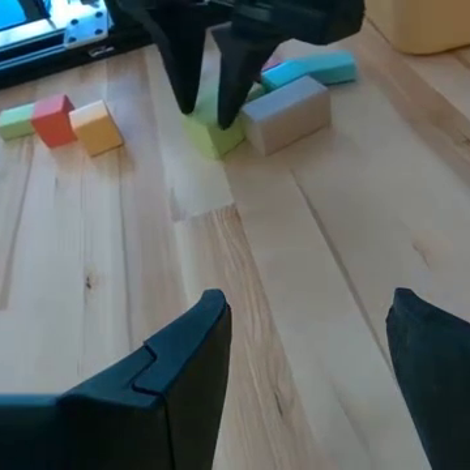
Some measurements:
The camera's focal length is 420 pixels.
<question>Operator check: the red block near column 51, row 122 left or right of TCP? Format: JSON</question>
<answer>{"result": "left"}</answer>
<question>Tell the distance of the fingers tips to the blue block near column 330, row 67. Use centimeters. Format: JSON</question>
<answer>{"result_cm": 29.4}</answer>
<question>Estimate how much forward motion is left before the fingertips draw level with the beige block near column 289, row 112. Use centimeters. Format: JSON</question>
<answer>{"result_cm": 21.5}</answer>
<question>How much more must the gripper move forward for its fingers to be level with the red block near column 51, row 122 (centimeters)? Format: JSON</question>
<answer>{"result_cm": 27.2}</answer>
